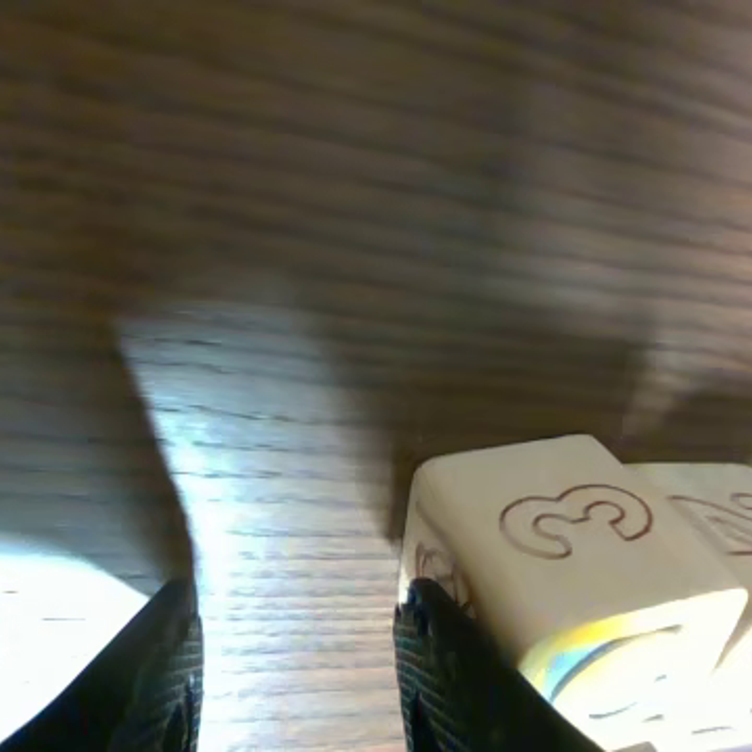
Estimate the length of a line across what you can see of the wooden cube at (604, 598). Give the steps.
True size ≈ 4.4 cm
Endpoints: (428, 461), (705, 676)
Apparent size = √((705 - 428)² + (676 - 461)²) = 351 px
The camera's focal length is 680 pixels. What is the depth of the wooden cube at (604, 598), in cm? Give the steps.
Depth = focal length · true size / apparent size = 680 · 4.4 / 351 = 8.5 cm
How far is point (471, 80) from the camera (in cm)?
6.9
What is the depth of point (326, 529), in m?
0.10
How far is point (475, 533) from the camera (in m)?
0.08
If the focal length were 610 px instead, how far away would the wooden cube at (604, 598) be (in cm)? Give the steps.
Depth = focal length · true size / apparent size = 610 · 4.4 / 351 = 7.6 cm
